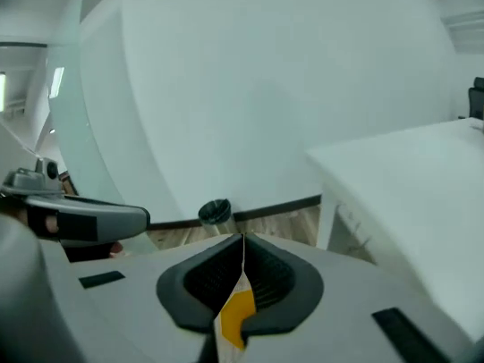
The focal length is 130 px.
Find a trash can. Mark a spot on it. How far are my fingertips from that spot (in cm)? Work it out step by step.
Where the fingertips would meet: at (237, 229), depth ≈ 10.7 cm
Trash can: at (216, 207), depth ≈ 100.5 cm
Ahead = object depth − fingertip depth = 100.5 − 10.7 = 89.8 cm
Right of the fingertips ≈ -22.4 cm
Down from the fingertips ≈ 27.1 cm
Total distance = √(ahead² + right² + down²) = √(89.8² + (-22.4)² + 27.1²) = 96.4 cm
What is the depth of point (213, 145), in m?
0.922
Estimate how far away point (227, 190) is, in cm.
104.9
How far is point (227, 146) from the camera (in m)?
0.922
